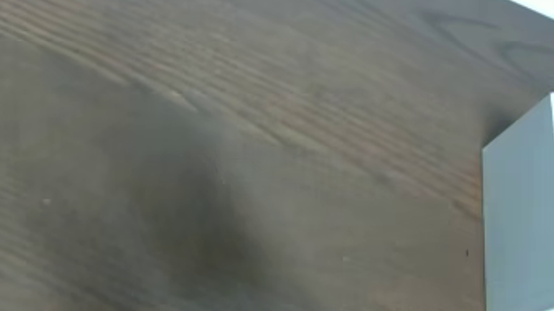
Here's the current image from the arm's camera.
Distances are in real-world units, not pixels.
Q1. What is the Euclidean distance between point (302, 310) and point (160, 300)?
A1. 10.3 centimetres

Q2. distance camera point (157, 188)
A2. 39.7 centimetres

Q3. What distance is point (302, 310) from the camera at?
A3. 38.6 centimetres

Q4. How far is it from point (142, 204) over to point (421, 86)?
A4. 31.3 centimetres

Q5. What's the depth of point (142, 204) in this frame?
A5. 38.5 centimetres

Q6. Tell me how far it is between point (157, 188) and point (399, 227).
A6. 20.3 centimetres

